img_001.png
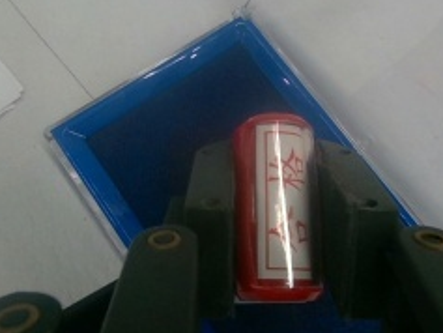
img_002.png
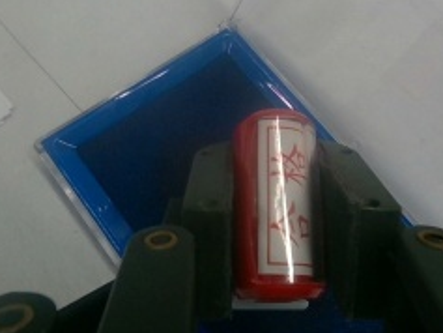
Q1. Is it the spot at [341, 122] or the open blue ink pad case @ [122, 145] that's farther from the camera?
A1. spot at [341, 122]

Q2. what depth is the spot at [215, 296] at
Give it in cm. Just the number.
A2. 7.8

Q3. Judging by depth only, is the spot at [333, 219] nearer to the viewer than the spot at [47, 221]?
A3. Yes.

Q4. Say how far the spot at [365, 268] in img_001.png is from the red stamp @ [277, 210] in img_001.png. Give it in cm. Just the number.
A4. 2.1

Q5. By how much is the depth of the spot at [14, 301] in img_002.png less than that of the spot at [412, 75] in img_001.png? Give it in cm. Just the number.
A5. 10.5

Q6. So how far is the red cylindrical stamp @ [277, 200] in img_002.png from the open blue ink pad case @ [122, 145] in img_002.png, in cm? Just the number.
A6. 7.1

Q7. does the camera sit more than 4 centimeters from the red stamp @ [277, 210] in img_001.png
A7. Yes.

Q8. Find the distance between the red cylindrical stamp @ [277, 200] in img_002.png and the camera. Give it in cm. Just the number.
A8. 8.8

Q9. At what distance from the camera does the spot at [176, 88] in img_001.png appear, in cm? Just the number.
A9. 14.4

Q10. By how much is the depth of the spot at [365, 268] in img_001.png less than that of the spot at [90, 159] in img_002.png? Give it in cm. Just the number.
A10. 6.4

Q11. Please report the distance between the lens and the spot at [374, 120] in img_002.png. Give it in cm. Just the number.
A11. 16.7

